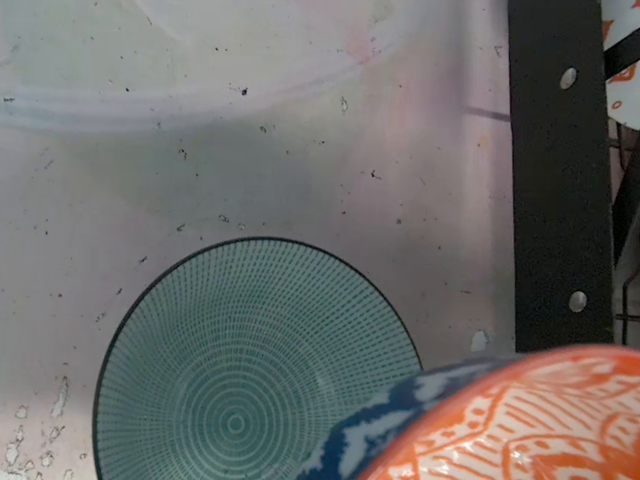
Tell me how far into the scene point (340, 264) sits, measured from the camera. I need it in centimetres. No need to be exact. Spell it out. seventeen centimetres
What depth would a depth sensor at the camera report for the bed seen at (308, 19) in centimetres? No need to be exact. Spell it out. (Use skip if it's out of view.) skip
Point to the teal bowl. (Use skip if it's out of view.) (233, 423)
